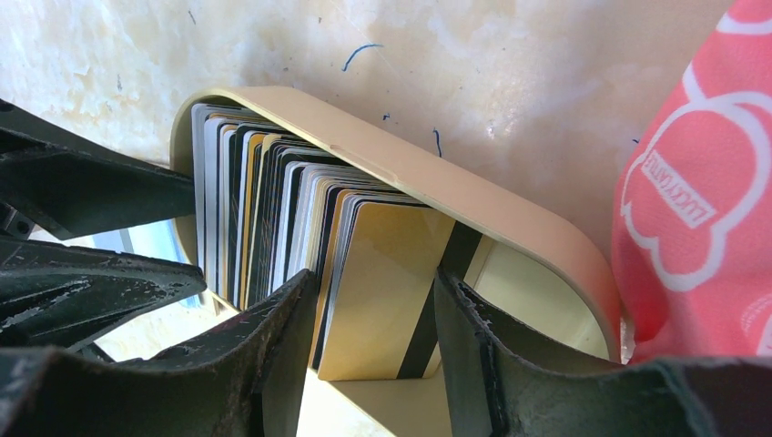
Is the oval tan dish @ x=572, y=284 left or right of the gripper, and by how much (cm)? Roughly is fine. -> 5 cm right, roughly.
